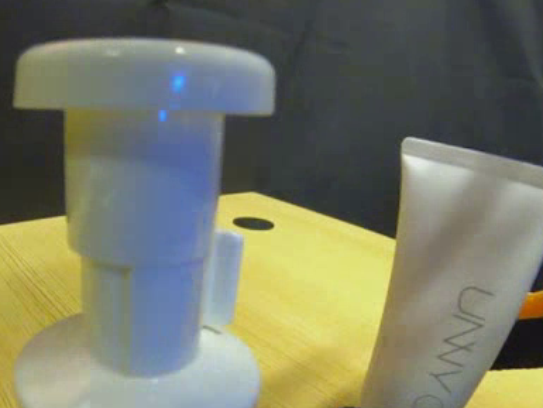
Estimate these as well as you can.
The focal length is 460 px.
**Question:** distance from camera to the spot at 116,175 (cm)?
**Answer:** Approximately 6.0 cm.

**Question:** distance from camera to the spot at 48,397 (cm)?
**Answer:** Approximately 6.3 cm.

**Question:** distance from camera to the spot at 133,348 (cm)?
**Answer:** Approximately 6.8 cm.

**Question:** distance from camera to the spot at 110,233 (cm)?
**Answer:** Approximately 6.2 cm.

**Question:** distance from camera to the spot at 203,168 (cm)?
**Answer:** Approximately 6.6 cm.

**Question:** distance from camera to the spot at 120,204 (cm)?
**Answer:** Approximately 6.1 cm.

